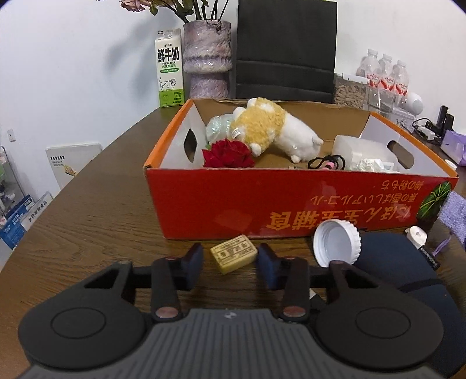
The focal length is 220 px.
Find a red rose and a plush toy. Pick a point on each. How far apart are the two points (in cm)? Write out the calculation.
Red rose: at (227, 153), depth ≈ 21.9 cm
Plush toy: at (262, 124), depth ≈ 24.5 cm
Gap across the image ≈ 5.8 cm
Depth gap = 24.5 − 21.9 = 2.6 cm
Straight-line distance = √(gap across the image² + depth gap²) = √(5.8² + 2.6²) = 6.4 cm
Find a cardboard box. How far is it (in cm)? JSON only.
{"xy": [269, 200], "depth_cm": 15.4}
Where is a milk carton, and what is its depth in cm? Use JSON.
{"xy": [170, 88], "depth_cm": 55.0}
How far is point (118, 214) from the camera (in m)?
0.214
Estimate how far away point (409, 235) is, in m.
0.169
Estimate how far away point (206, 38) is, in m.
0.437
